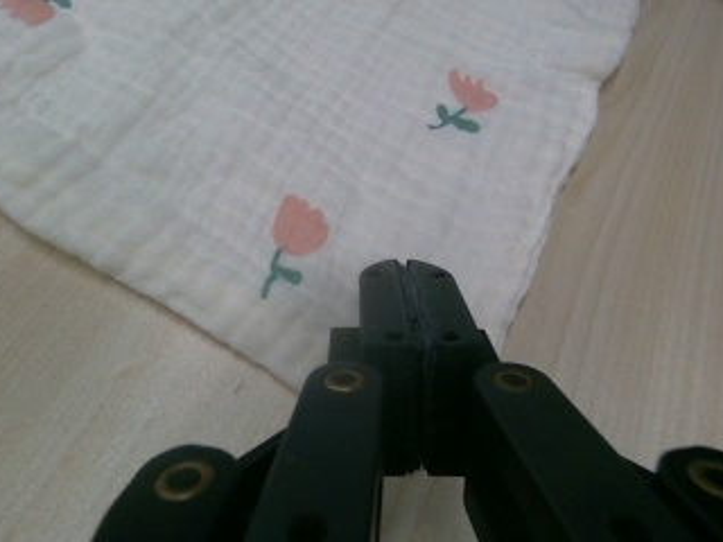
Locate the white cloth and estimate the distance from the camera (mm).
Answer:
(249, 136), 133 mm

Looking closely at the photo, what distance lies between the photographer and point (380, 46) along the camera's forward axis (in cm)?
15.7

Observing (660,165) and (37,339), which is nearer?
(37,339)

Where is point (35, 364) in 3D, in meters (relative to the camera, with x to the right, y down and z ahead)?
(-0.067, 0.019, 0.099)

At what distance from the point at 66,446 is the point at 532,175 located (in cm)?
13.5

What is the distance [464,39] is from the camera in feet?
0.550

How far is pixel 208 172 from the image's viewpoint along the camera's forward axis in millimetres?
125

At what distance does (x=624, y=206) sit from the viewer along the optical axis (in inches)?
5.82

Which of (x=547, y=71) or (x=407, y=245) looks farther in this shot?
(x=547, y=71)

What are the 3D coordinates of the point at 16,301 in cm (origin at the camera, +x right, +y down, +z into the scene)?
(-7.4, 0.7, 10.3)

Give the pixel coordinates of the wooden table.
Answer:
(692, 258)

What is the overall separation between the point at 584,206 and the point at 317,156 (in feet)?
0.260

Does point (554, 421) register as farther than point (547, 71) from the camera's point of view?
No

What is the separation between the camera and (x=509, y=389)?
0.068 meters

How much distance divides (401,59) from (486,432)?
127 millimetres

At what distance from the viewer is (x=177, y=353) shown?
10.5cm

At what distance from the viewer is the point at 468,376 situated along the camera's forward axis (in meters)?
0.077

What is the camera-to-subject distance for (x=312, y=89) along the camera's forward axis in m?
0.144
